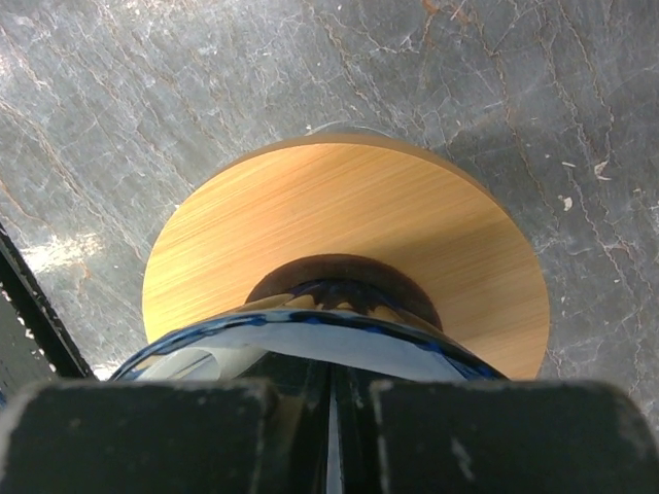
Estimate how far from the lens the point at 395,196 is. 0.114 meters
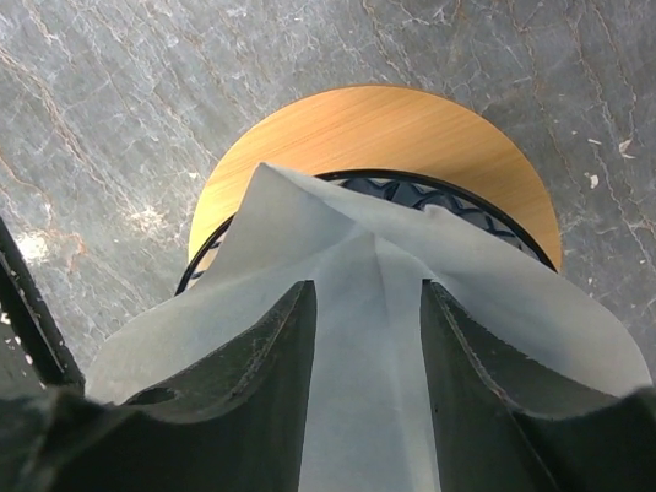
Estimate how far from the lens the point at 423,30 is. 0.275 meters
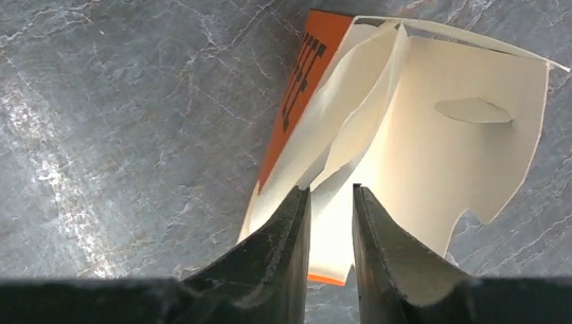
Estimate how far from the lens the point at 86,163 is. 0.219 meters
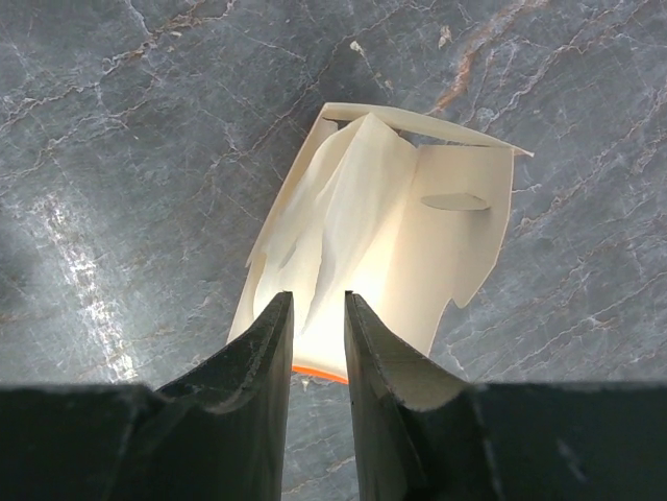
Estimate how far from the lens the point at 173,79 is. 0.208 meters
